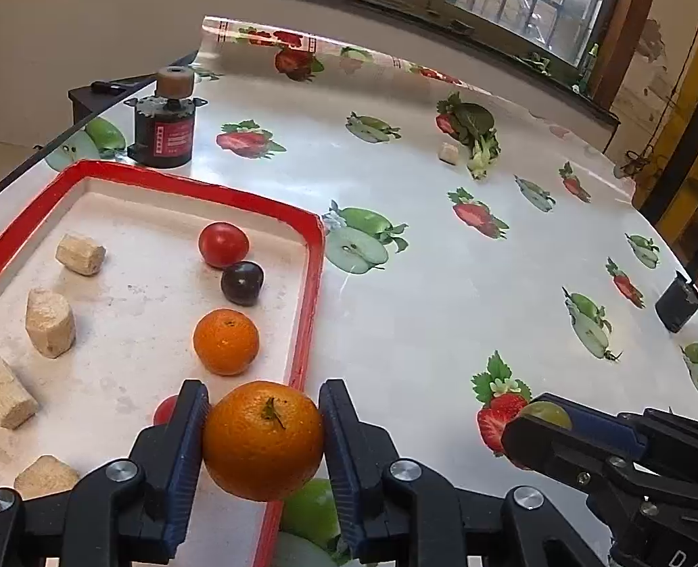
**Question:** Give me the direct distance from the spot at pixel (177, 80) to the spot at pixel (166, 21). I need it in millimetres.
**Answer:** ~1209mm

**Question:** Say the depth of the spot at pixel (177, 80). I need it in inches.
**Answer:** ~11.9in

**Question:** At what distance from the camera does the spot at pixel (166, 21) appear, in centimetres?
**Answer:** ~114.0cm

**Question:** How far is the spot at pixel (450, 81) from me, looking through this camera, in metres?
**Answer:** ~0.568m

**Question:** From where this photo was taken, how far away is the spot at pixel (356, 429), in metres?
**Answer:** ~0.099m

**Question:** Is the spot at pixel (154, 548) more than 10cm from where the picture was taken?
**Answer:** No

